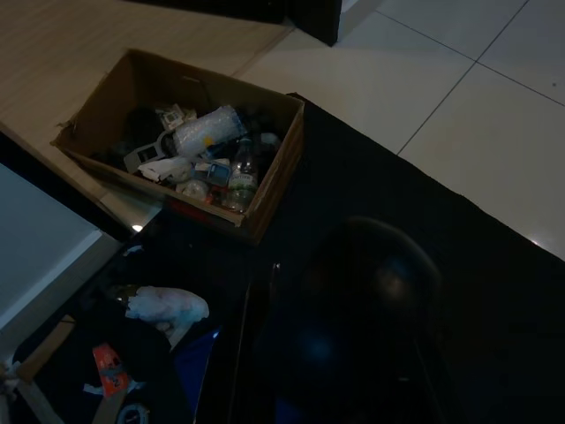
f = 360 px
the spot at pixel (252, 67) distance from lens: 35.1 in.
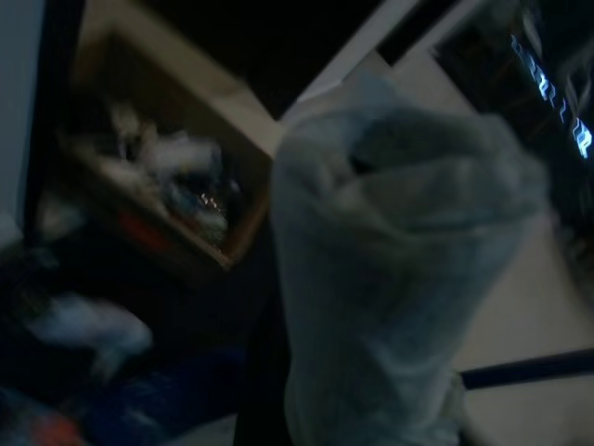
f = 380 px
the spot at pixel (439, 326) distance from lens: 2.7 in.
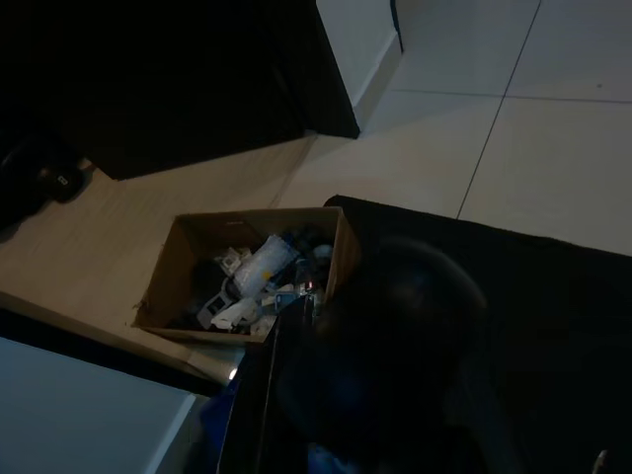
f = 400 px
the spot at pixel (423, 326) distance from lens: 3.2 in.
